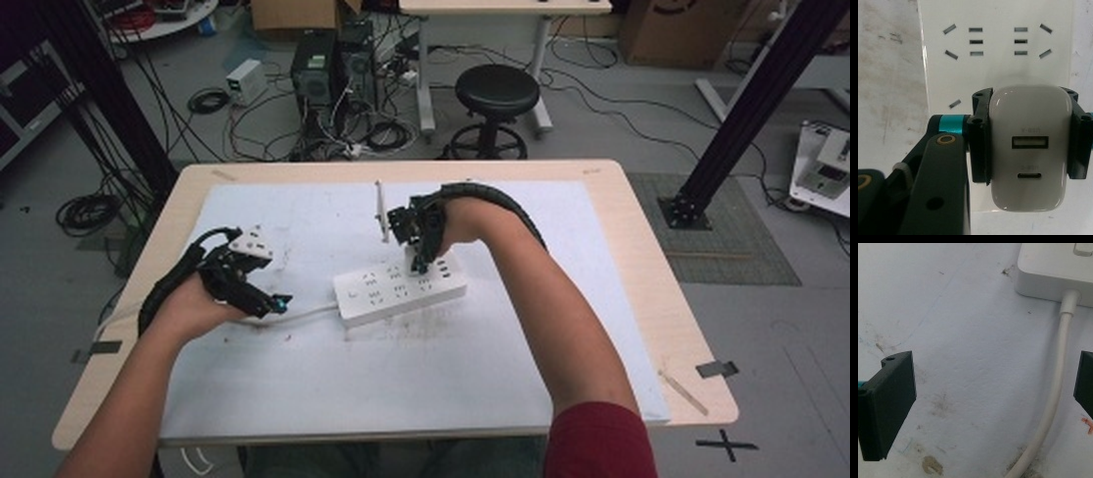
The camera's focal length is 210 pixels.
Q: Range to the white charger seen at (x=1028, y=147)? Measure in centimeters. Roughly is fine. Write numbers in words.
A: Nine centimetres.
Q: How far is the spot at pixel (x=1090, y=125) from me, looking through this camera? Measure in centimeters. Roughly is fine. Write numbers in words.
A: Eight centimetres.
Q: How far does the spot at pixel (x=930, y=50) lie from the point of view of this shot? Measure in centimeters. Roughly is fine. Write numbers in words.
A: Twelve centimetres.
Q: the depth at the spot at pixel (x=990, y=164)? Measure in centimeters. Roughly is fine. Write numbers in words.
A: Nine centimetres.
